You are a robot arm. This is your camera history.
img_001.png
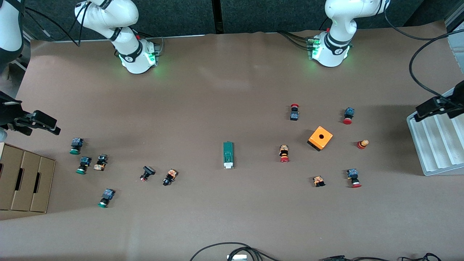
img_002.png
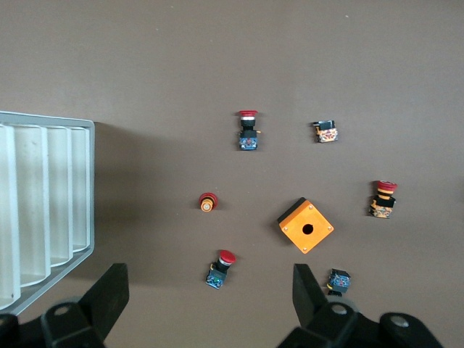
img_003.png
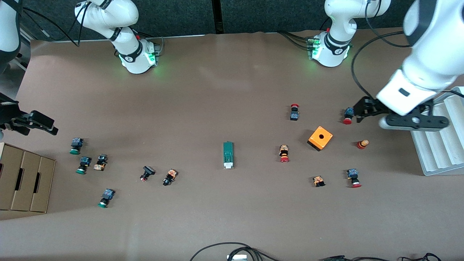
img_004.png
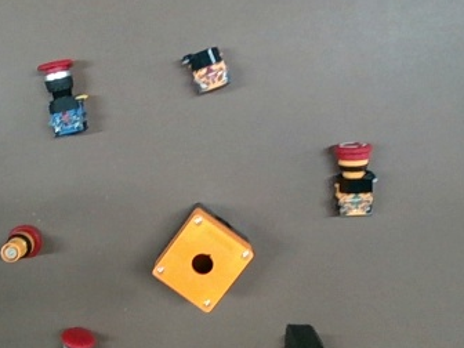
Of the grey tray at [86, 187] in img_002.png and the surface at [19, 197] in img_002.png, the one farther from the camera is the grey tray at [86, 187] in img_002.png.
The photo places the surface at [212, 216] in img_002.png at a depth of 60.4 cm.
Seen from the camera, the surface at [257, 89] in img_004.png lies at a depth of 57.7 cm.
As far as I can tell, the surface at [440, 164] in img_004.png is 59.8 cm from the camera.
